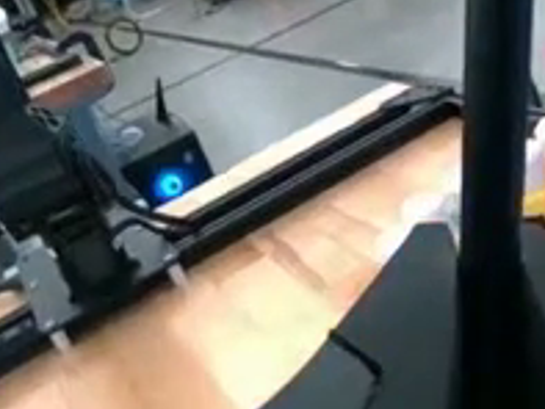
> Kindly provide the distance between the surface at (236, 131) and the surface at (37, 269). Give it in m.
3.16 m
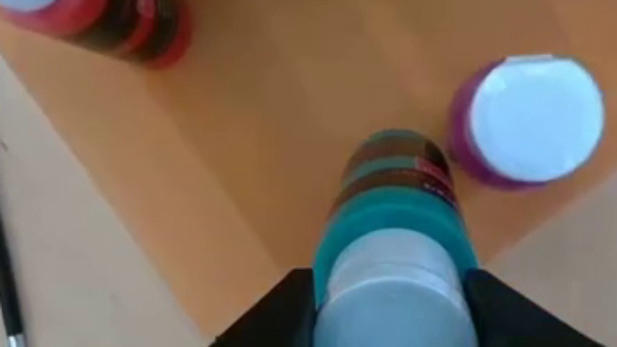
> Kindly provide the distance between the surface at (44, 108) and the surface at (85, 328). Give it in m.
0.10 m
